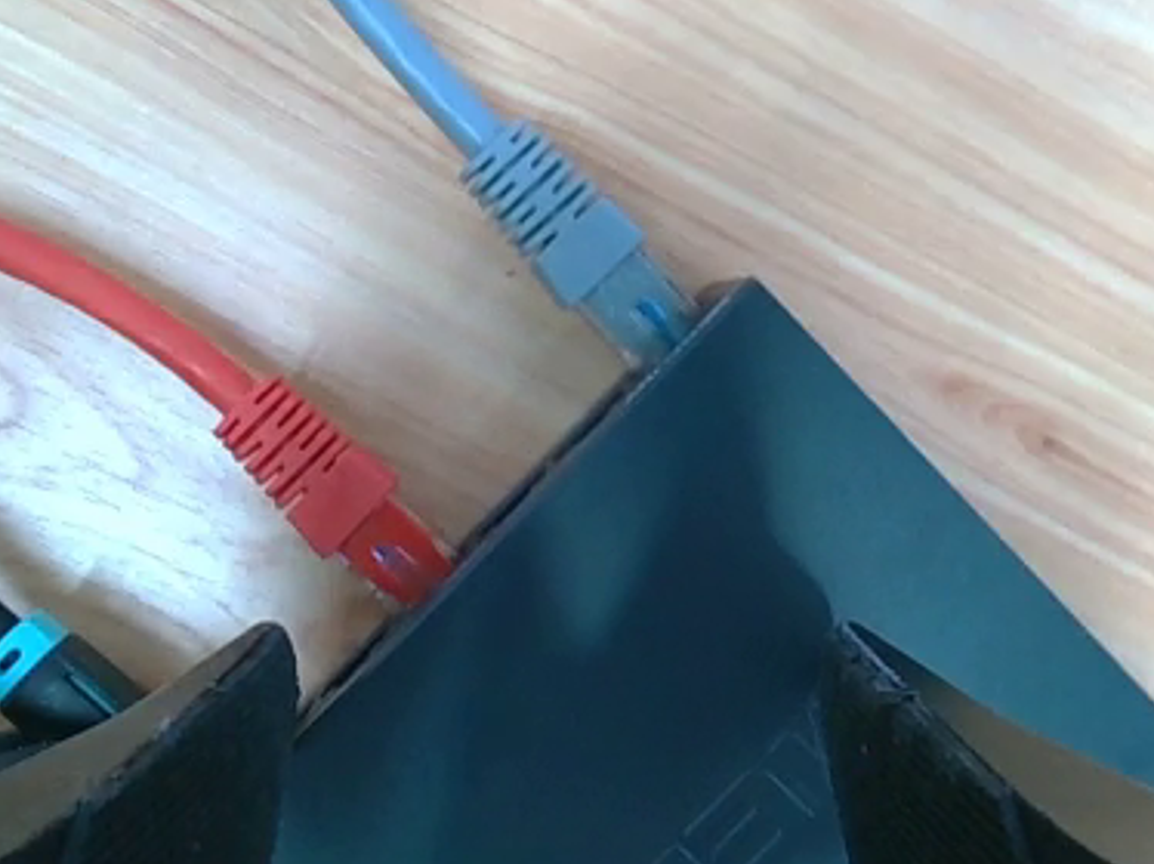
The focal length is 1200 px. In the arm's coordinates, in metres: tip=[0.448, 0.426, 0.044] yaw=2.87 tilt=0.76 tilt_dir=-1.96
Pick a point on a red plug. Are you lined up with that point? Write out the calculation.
Red plug: pixel (328, 486)
Where the gripper would land, going straight down: (557, 660)
Error right in the picture ≈ -0.028 m
Error up in the picture ≈ 0.021 m
Picture right, in the arm's axes = (cos(yaw), sin(yaw)) = (cos(2.87), sin(2.87)) = (-0.963, 0.268)
Picture up, in the arm's axes = (-sin(yaw), cos(yaw)) = (-0.268, -0.963)
Move = error right · picture right + error up · picture up = -0.028 · (-0.963, 0.268) + 0.021 · (-0.268, -0.963) = (0.021, -0.028) m
Target = tip + move = (0.448, 0.426) + (0.021, -0.028) = (0.469, 0.398) m
Length of the move = √(0.021² + (-0.028)²) = 0.035 m
Lined up (within 0.02 m)? 0.035 ≥ 0.02, so no
